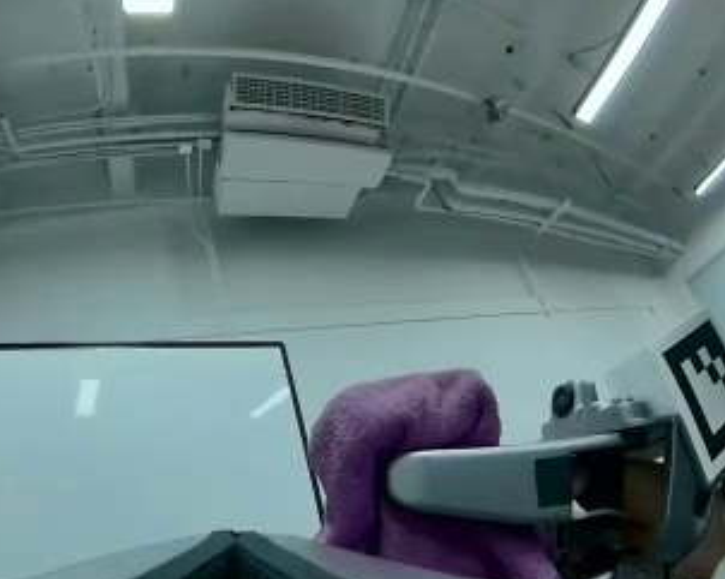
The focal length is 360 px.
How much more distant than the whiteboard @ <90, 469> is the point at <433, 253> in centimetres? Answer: 228 centimetres.
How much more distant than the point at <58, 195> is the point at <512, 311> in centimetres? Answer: 123 centimetres.
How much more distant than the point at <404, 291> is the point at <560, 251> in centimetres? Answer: 134 centimetres.
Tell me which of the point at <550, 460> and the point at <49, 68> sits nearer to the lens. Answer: The point at <550, 460>.
